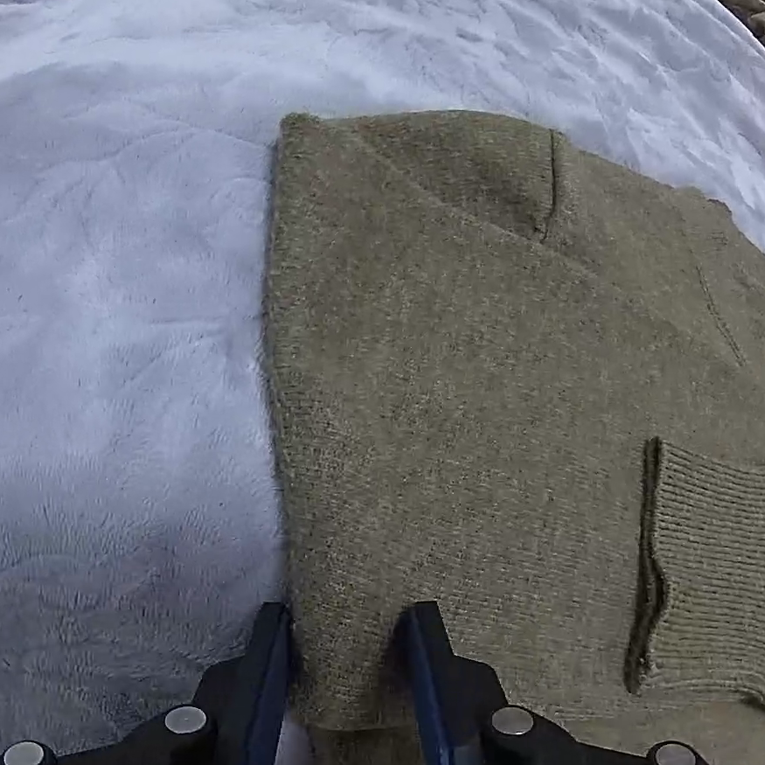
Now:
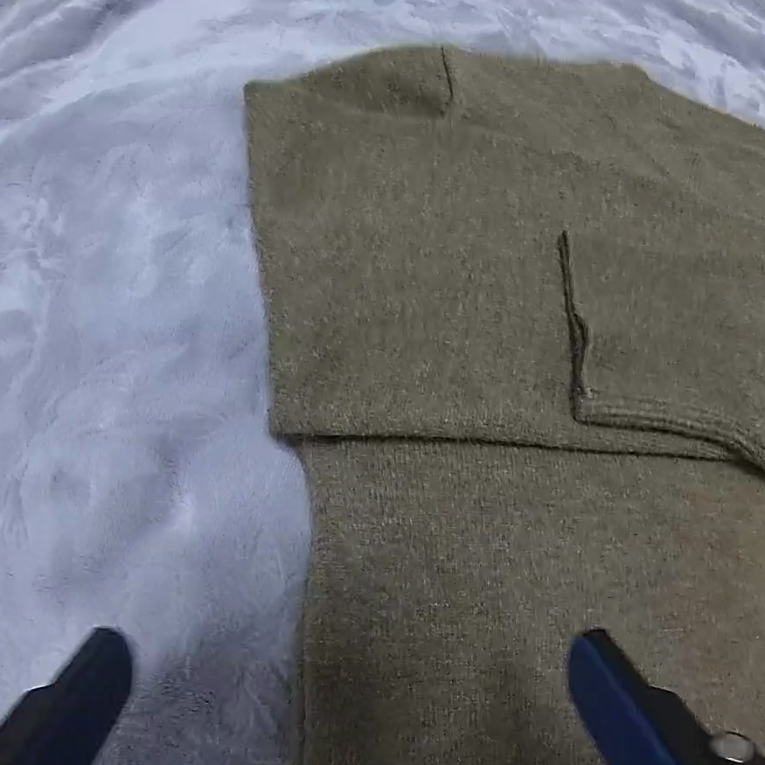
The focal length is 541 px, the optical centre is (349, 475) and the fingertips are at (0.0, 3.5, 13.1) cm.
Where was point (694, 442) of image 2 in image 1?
[722, 695]
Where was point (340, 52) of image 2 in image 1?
[414, 94]
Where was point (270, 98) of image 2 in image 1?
[325, 151]
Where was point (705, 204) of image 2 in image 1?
out of view
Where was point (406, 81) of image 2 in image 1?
[502, 171]
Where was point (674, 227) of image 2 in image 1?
[741, 428]
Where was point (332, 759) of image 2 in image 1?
out of view
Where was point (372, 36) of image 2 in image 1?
[453, 81]
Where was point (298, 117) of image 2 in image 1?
[360, 194]
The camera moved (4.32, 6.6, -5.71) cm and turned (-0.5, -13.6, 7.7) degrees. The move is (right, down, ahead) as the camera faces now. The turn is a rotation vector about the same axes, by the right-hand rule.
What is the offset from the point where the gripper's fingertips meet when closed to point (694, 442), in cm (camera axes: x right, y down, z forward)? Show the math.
In image 1: (722, 695)
Lens distortion: too large to triangulate
Estimated depth ≈ 16.6 cm
Right of the camera ≈ 12.4 cm
Down from the camera ≈ -1.2 cm
Offset = (right, down, depth) - fingertips = (12.4, -1.2, 16.6) - (0.0, 3.5, 13.1) = (12.4, -4.7, 3.5) cm
Is that point where the fingertips would close? no
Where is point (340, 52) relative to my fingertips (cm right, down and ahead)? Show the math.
In image 1: (414, 94)
Lens distortion: large, but it mostly cancels out here
Without the rotation = (414, 94) rotated by (0.5, 13.6, -7.7) degrees = (495, 54)
Disparity in x = 495 - 340 = 155 px
Pixels from centre = 495 - 349 = 146 px
Depth = (focal length * move right - pixels from centre * move ahead) / disparity = (541 * 4.32 - 146 * (-5.71)) / 155 = (2337.12 - (-833.66)) / 155 = 3170.78 / 155 = 20.5 cm
Right of the camera ≈ -0.5 cm
Down from the camera ≈ -20.7 cm
Offset = (right, down, depth) - fingertips = (-0.5, -20.7, 20.5) - (0.0, 3.5, 13.1) = (-0.5, -24.2, 7.4) cm
Is that point where the fingertips would close? no
